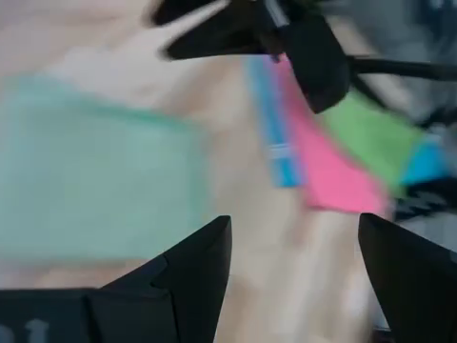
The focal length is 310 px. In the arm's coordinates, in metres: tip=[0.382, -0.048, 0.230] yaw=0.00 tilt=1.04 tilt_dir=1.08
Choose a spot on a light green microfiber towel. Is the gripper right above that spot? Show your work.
Light green microfiber towel: at (92, 191)
Spot straight below the gripper: (111, 298)
Gap right in the picture ≈ -0.038 m
Gap up in the picture ≈ 0.090 m
Picture right, in the arm's axes = (cos(yaw), sin(yaw)) = (cos(0.00), sin(0.00)) = (1.000, 0.000)
Picture up, in the arm's axes = (-sin(yaw), cos(yaw)) = (0.000, 1.000)
Move = gap right * picture right + gap up * picture up = -0.038 * (1.000, 0.000) + 0.090 * (0.000, 1.000) = (-0.038, 0.090) m
Target = tip + move = (0.382, -0.048) + (-0.038, 0.090) = (0.344, 0.042) m
Length of the move = sqrt((-0.038)^2 + 0.090^2) = 0.098 m
Lined up (within 0.02 m)? 0.098 >= 0.02, so no
